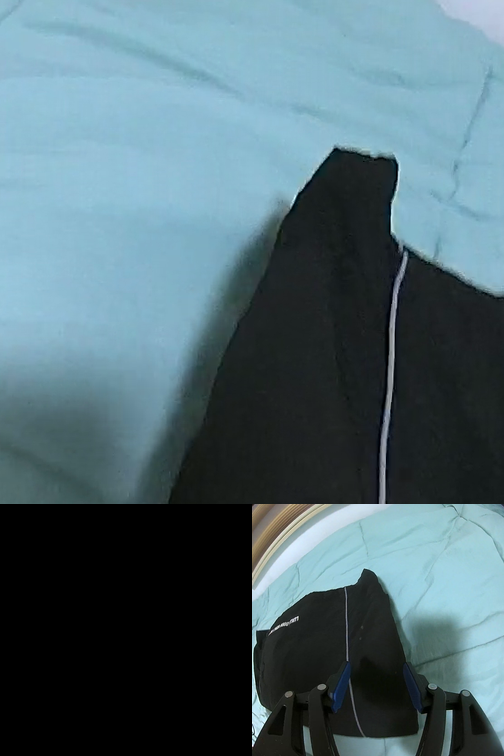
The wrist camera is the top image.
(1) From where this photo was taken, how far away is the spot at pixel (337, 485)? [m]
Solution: 0.158 m
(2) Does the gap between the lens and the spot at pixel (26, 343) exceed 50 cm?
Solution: no
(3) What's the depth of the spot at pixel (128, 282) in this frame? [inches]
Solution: 9.7 in
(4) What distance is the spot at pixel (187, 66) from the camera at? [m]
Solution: 0.367 m
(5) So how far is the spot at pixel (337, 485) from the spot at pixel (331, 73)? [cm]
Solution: 34.4 cm
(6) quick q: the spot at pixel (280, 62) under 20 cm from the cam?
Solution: no
